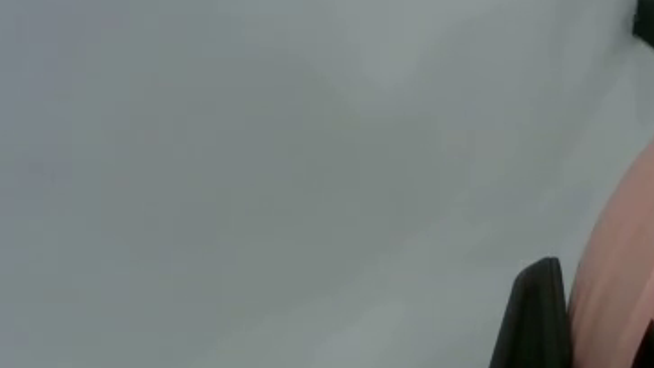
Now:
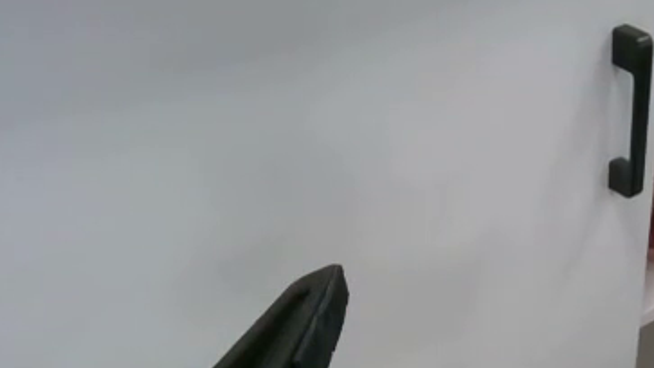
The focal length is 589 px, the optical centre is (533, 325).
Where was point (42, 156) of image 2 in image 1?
out of view
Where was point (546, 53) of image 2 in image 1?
out of view
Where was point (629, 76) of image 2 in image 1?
out of view
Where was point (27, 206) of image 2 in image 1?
out of view
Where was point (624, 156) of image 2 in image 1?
out of view
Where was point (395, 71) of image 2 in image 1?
out of view
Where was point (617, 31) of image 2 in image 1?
out of view
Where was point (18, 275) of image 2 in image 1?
out of view
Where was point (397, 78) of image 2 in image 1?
out of view
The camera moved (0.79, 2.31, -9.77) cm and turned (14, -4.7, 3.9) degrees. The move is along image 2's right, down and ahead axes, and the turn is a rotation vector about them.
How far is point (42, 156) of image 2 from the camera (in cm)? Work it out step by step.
Match in image 1: out of view, so can't triangulate
Depth by eye ≈ 19.9 cm
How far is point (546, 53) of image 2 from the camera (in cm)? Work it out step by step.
Match in image 1: out of view, so can't triangulate
Depth by eye ≈ 29.1 cm
